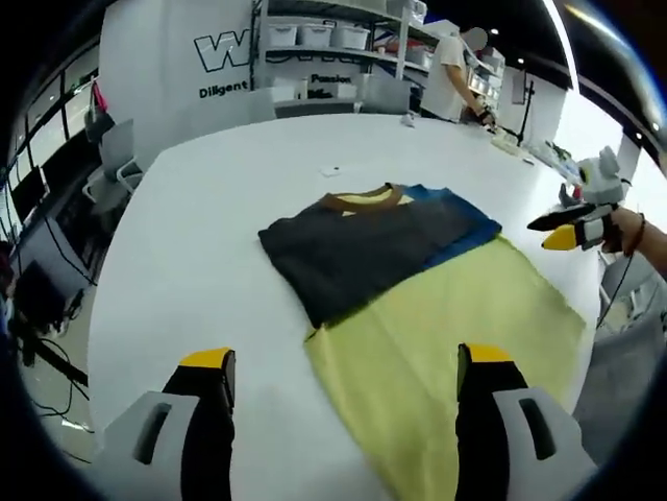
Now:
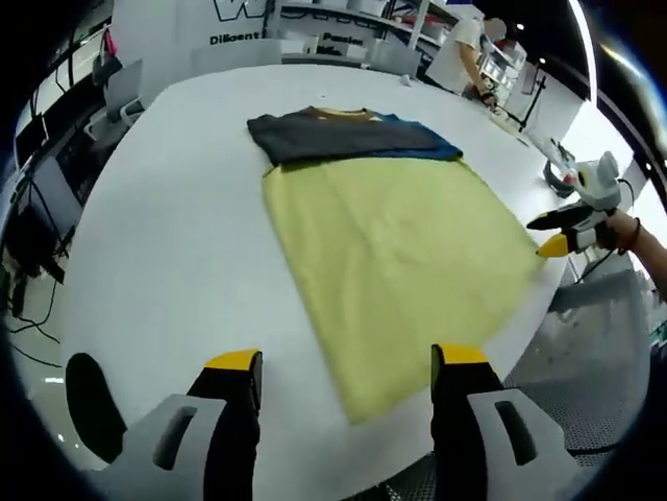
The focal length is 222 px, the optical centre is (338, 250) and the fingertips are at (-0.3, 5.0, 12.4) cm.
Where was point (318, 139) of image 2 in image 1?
[355, 261]
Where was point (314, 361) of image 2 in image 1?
out of view
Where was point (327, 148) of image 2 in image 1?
[371, 278]
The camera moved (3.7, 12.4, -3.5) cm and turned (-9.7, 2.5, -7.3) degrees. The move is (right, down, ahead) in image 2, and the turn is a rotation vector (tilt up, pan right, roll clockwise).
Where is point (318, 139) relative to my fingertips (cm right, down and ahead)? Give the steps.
Same point in image 1: (355, 261)
Lens distortion: too large to triangulate
Depth by eye: about 27.6 cm
Right of the camera: about -2.8 cm
Down from the camera: about -15.2 cm
From the fingertips = (right, down, depth) - fingertips = (-2.8, -15.2, 27.6) - (-0.3, 5.0, 12.4) = (-2.5, -20.2, 15.2) cm
Would closing now pinch that exact spot? no
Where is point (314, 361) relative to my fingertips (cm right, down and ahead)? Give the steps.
Same point in image 1: out of view, so can't triangulate
Depth by eye: about 13.4 cm
Right of the camera: about -1.6 cm
Down from the camera: about 7.4 cm
From the fingertips = (right, down, depth) - fingertips = (-1.6, 7.4, 13.4) - (-0.3, 5.0, 12.4) = (-1.3, 2.4, 1.0) cm
Would closing now pinch that exact spot? no
